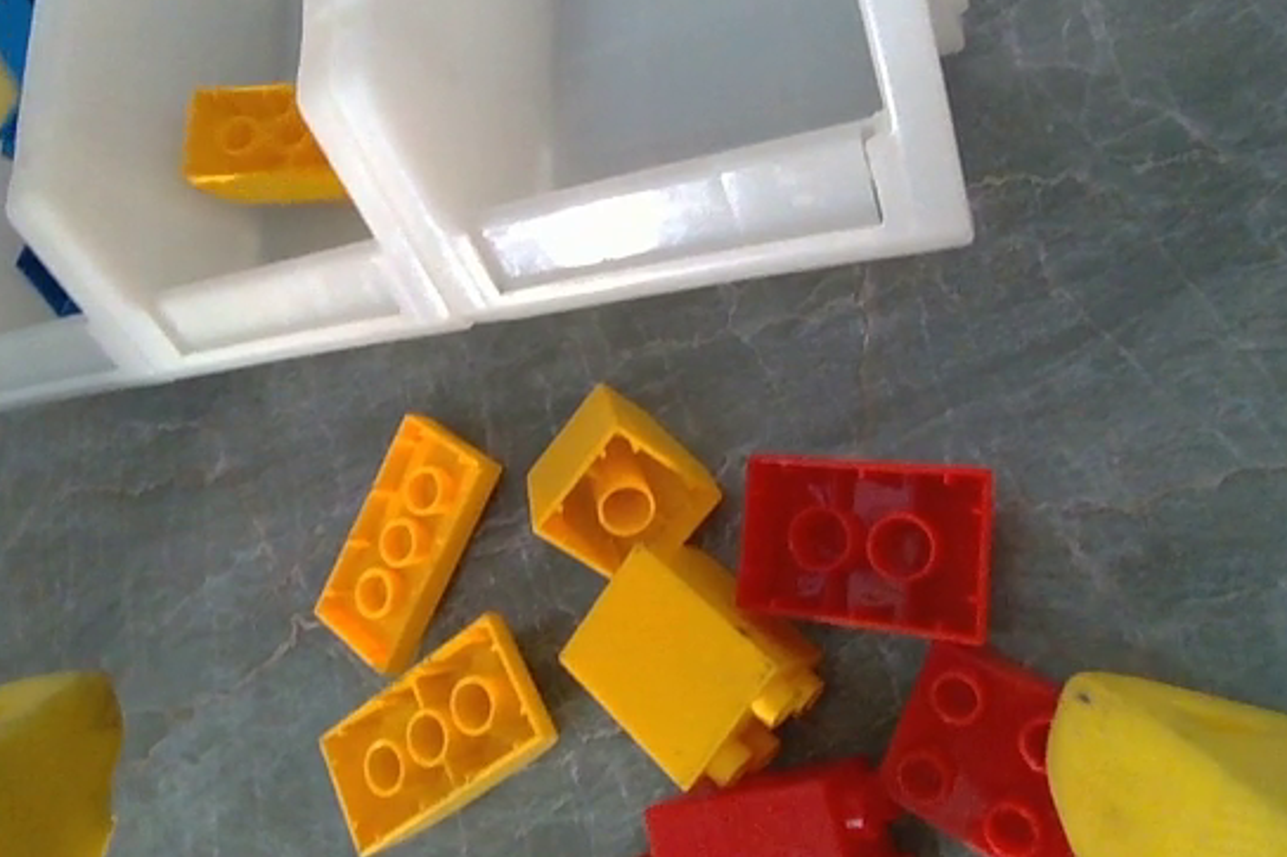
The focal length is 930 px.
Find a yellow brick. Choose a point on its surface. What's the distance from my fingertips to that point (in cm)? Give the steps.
Where the fingertips would meet: pixel (588, 719), depth ≈ 9.3 cm
Yellow brick: pixel (462, 720), depth ≈ 22.1 cm
Forward = object depth − fingertip depth = 22.1 − 9.3 = 12.8 cm
Right of the fingertips ≈ -3.0 cm
Down from the fingertips ≈ 4.9 cm
Straight-line distance = √(forward² + right² + down²) = √(12.8² + (-3.0)² + 4.9²) = 14.0 cm
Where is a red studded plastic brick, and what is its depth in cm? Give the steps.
Location: (876, 545)
Edges: (744, 541), (989, 556)
Apparent size = √((989 − 744)² + (556 − 541)²) = 245 px
Real size ≈ 4.7 cm
Distance from the camera = focal length × real size / apparent size = 930 × 4.7 / 245 = 17.8 cm
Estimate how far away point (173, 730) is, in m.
0.304
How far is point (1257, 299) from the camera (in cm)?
17.2
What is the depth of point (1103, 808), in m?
0.086
